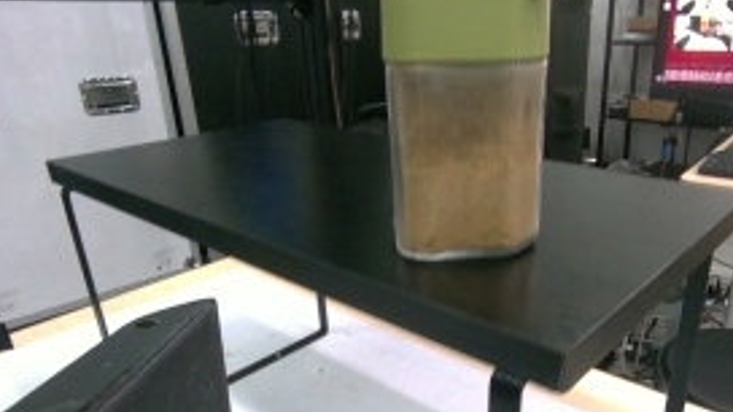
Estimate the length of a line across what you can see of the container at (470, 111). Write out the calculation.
Actual span ≈ 5.6 cm
Opposite edges: (389, 111), (543, 111)
Apparent span = 543 - 389 = 154 px
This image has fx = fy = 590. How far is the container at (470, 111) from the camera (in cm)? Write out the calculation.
Depth = focal length × actual span / apparent span = 590 × 5.6 / 154 = 21.5 cm
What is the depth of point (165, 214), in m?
0.303
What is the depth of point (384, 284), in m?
0.208
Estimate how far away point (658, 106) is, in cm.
281.9
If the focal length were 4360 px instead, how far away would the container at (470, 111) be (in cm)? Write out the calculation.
Depth = focal length × actual span / apparent span = 4360 × 5.6 / 154 = 158.5 cm
